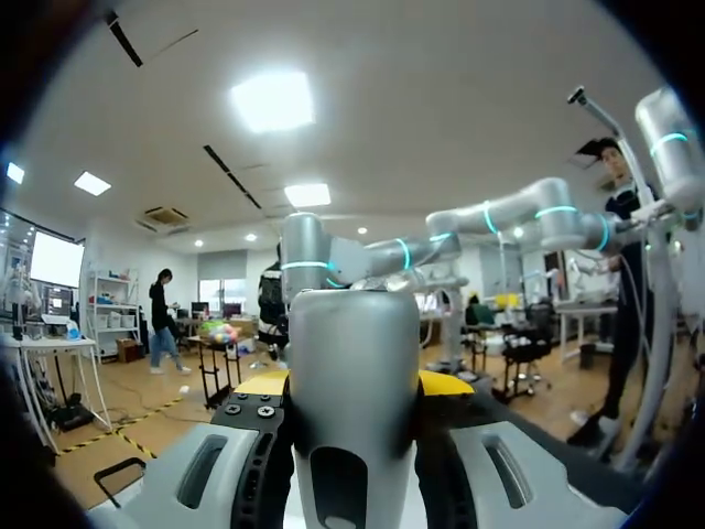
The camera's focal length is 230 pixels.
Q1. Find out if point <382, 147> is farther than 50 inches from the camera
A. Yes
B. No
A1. A

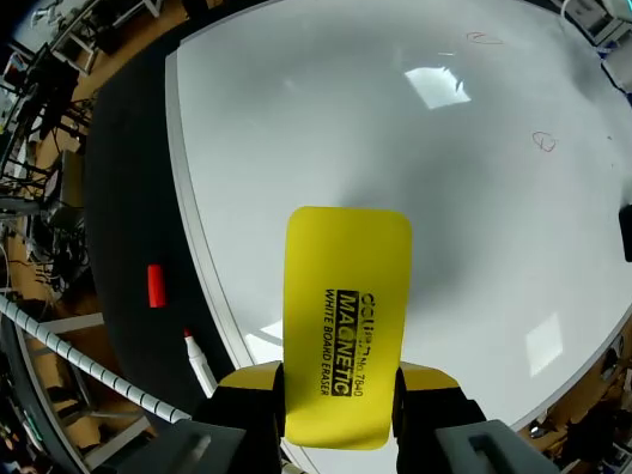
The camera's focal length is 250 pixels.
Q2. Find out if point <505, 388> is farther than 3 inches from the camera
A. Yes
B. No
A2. A

